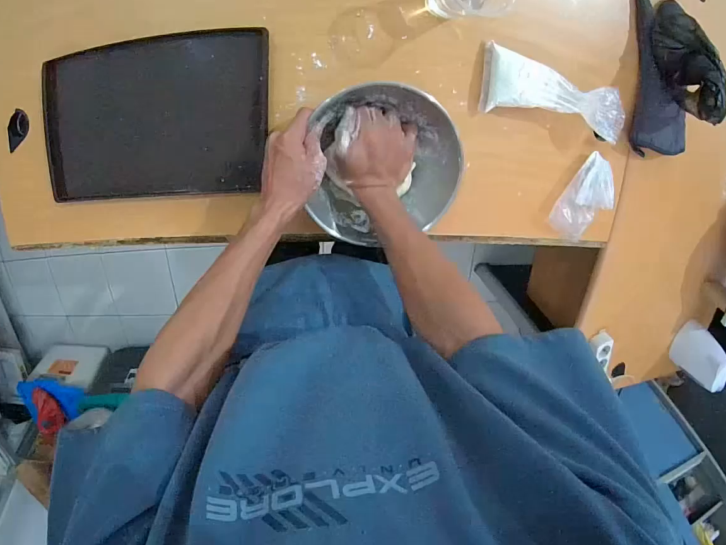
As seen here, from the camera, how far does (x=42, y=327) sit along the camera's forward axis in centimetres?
126.4

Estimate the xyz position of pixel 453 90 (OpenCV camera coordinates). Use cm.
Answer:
(13.7, -26.9, 52.2)

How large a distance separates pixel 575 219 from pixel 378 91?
41.9cm

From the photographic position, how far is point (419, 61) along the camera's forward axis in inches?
19.49

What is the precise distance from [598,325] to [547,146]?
473 millimetres

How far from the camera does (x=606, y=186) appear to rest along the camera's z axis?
1.941 ft

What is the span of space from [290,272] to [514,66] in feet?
1.44

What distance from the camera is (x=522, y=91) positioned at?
48.3 cm

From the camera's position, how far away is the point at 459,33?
0.48 m

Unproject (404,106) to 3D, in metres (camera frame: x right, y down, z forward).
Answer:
(0.061, -0.230, 0.503)

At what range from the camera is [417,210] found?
0.57 meters

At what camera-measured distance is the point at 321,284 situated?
0.51m

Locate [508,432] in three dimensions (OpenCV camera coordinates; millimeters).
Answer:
(100, 107, 234)

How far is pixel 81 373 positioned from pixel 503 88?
1.70 metres

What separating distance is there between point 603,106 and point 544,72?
122 mm

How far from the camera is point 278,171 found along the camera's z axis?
431mm

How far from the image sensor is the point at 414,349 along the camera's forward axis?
14.02 inches
